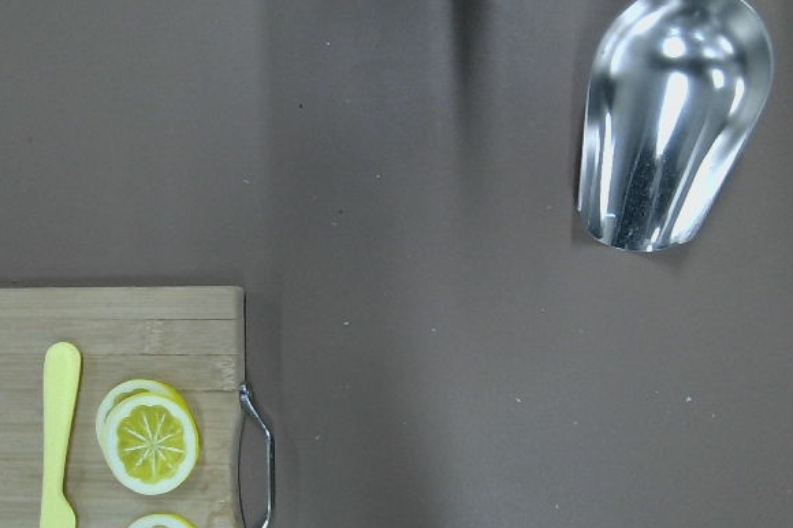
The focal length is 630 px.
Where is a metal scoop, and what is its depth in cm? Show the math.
Location: (684, 60)
Edge pixels: (592, 67), (743, 147)
Span in pixels = sqrt((743 - 592)**2 + (147 - 67)**2) = 171 px
Actual span ~ 9.6 cm
Depth = focal length * actual span / span in pixels = 630 * 9.6 / 171 = 35.4 cm
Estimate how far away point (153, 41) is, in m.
0.409
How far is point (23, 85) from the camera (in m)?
0.416
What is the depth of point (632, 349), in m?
0.385
